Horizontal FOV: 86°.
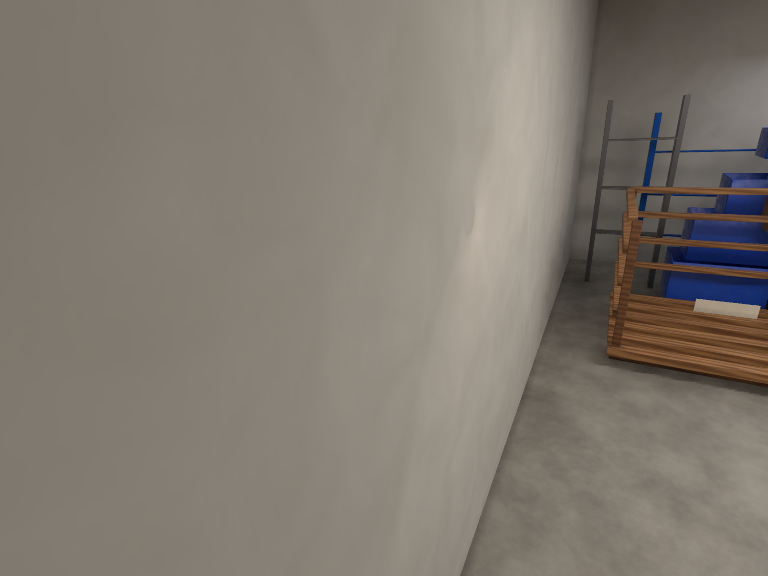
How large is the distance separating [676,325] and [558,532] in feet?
7.82

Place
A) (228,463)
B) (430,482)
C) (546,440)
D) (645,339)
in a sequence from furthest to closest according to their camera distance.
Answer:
(645,339)
(546,440)
(430,482)
(228,463)

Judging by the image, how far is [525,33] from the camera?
1671mm

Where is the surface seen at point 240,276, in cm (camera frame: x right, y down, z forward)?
(-17.5, -1.4, 50.0)

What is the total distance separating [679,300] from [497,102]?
353.5cm

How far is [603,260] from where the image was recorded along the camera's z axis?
557.6 centimetres

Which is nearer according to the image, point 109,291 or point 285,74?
point 109,291

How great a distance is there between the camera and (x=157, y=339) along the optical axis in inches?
16.32

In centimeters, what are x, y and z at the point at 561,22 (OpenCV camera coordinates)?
(106.5, -159.2, 246.4)

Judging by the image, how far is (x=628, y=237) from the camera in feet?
10.43

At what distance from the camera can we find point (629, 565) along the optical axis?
188.5 centimetres

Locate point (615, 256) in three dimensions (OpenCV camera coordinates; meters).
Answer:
(3.093, -0.421, 5.489)

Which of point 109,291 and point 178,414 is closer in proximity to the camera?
point 109,291

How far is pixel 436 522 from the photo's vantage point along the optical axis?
1.42m

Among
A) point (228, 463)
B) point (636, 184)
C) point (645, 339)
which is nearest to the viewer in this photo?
point (228, 463)

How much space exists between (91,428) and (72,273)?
14.1cm

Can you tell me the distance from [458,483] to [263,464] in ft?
4.16

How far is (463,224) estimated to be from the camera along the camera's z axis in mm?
1263

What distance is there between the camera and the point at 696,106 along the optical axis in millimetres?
4558

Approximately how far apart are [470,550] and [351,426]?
1.64 metres

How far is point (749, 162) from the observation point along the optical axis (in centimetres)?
452.0

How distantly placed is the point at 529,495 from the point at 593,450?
574 millimetres

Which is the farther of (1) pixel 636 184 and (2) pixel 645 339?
(1) pixel 636 184
